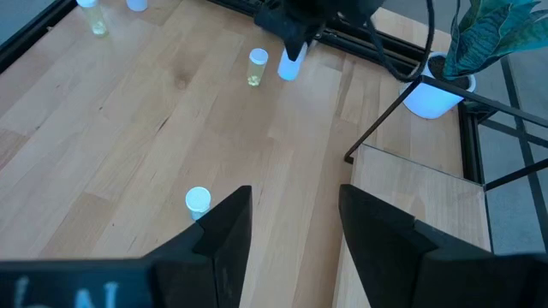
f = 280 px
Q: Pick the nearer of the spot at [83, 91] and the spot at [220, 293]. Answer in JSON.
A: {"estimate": "spot at [220, 293]"}
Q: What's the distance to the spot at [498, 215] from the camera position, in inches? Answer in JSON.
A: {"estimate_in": 59.3}
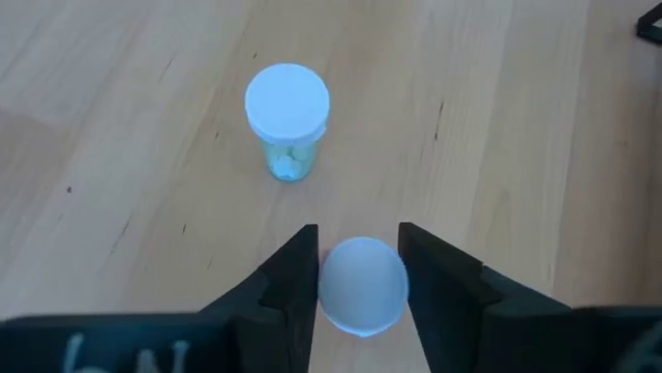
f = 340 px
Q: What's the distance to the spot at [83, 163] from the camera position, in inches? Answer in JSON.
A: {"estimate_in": 6.0}
